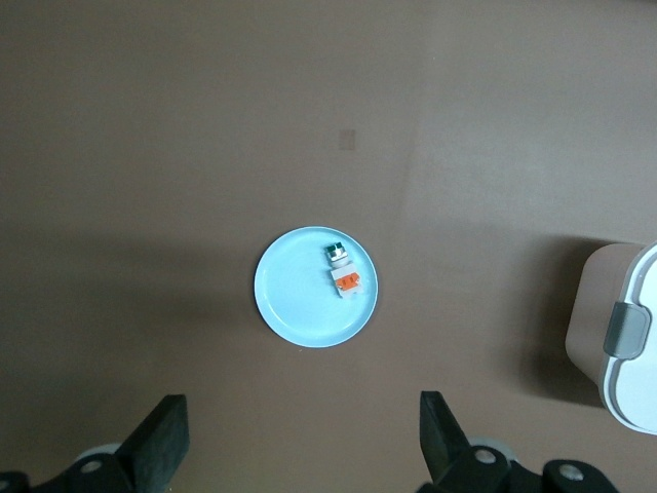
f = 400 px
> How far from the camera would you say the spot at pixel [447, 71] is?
564 mm.
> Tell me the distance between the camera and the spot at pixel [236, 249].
606 mm.
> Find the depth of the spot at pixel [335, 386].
628 mm.
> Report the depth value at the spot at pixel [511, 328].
607 mm.
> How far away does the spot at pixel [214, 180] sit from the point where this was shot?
593 mm.
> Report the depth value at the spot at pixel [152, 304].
621 mm.
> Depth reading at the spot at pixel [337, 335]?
610 mm.
